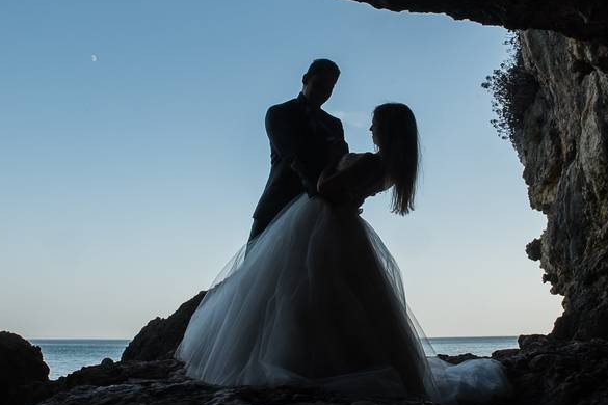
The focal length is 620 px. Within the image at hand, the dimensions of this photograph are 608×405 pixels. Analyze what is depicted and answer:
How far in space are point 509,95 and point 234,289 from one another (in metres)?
10.1

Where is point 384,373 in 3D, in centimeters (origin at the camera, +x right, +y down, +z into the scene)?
(50, 106, 388)

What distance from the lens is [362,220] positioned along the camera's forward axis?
480cm

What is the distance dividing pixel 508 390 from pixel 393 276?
1.20 meters

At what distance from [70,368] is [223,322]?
4170cm

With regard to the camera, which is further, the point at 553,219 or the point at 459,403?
the point at 553,219

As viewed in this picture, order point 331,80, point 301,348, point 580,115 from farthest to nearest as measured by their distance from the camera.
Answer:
point 580,115, point 331,80, point 301,348

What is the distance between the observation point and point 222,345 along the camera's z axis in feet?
14.2

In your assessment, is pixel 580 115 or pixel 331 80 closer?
pixel 331 80

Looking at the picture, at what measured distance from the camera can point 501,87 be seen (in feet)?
43.0

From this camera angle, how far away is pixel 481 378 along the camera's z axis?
4.37 metres

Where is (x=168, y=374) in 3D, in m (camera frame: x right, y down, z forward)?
(-1.04, 1.32, 4.86)

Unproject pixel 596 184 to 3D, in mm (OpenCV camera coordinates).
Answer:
(4331, -269, 9118)

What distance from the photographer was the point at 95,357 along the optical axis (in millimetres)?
54202

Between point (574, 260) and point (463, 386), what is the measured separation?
6.71m

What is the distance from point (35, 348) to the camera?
7.95 m

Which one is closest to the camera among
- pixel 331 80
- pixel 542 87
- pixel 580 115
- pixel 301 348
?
pixel 301 348

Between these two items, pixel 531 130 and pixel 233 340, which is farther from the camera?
pixel 531 130

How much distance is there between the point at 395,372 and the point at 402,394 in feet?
0.76

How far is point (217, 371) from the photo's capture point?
4181 mm

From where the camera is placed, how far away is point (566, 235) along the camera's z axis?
10.5 m

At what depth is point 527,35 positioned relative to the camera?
1068cm

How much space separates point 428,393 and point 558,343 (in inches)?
97.4
